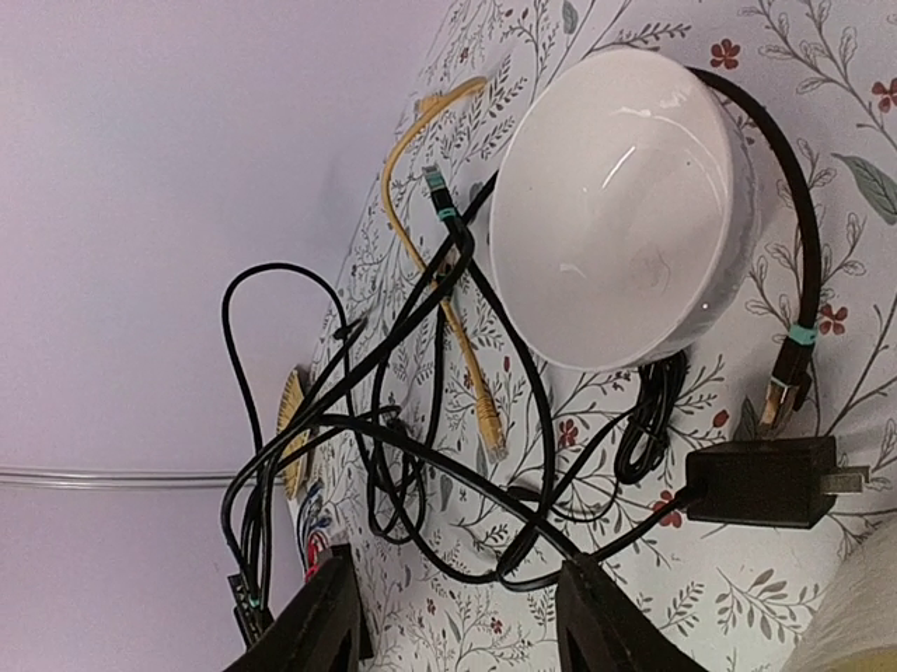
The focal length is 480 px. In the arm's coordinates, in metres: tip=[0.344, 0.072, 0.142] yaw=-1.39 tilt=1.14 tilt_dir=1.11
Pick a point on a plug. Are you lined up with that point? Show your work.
Plug: pixel (786, 482)
Going straight down, the gripper lands at: (702, 500)
Gap right in the picture ≈ 0.030 m
Gap up in the picture ≈ 0.008 m
Picture right, in the arm's axes = (cos(yaw), sin(yaw)) = (cos(-1.39), sin(-1.39)) = (0.180, -0.984)
Picture up, in the arm's axes = (-sin(yaw), cos(yaw)) = (0.984, 0.180)
Move = gap right × picture right + gap up × picture up = 0.030 × (0.180, -0.984) + 0.008 × (0.984, 0.180) = (0.013, -0.028) m
Goal = tip + move = (0.344, 0.072) + (0.013, -0.028) = (0.357, 0.044) m
Length of the move = √(0.013² + (-0.028)²) = 0.031 m
Lined up (within 0.02 m)? 0.031 ≥ 0.02, so no
